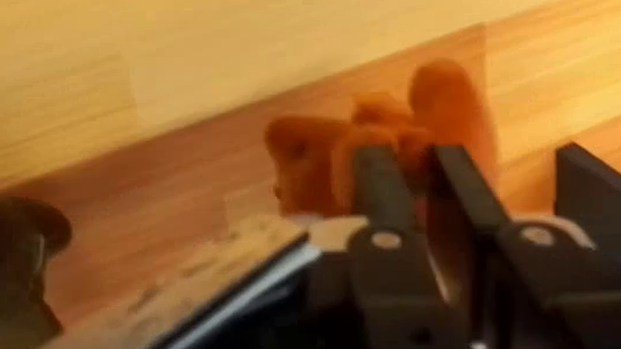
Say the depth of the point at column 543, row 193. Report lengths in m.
Around 0.343 m

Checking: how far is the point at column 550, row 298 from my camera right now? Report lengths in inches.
Around 4.3 in

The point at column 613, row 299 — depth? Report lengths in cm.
Around 10.7 cm

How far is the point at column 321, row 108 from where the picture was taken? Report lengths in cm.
Around 28.0 cm

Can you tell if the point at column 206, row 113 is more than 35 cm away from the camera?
No

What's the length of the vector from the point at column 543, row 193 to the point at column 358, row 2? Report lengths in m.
Around 0.124 m

